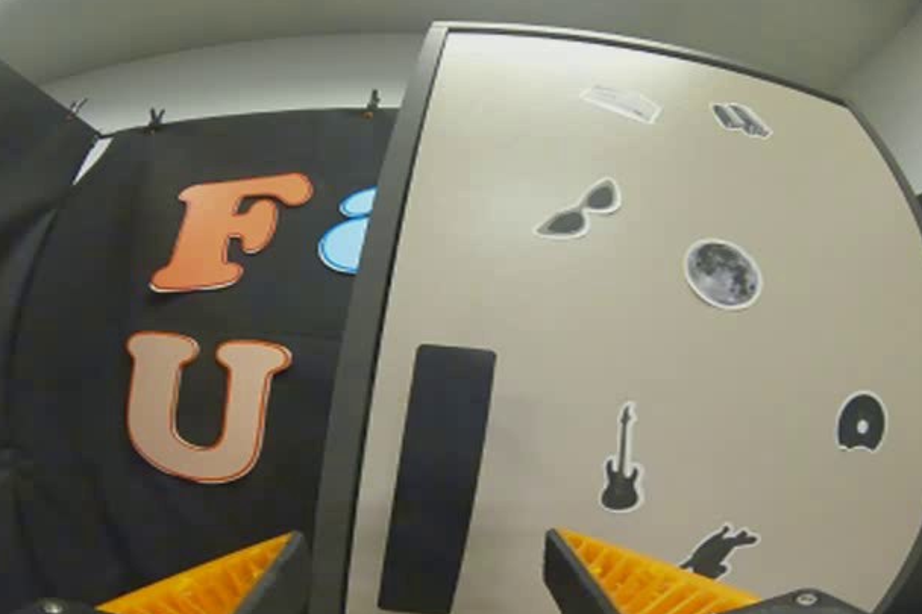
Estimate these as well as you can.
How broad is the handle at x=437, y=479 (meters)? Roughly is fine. 0.03 m, roughly.
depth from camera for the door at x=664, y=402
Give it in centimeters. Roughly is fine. I'd estimate 20 cm.
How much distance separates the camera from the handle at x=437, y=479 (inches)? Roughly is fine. It's roughly 7 in from the lens.
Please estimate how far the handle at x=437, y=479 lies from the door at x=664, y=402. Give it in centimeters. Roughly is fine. 11 cm or so.
